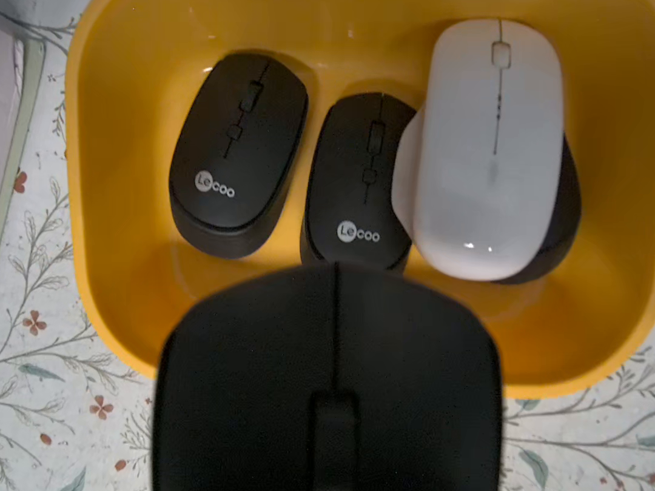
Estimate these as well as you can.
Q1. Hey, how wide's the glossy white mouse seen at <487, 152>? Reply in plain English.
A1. 58 mm or so.

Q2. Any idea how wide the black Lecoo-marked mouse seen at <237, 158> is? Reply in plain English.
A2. Approximately 58 mm.

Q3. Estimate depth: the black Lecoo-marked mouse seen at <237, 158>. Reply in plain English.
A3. It's 199 mm away.

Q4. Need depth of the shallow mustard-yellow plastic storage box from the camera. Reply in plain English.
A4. I'd say 187 mm.

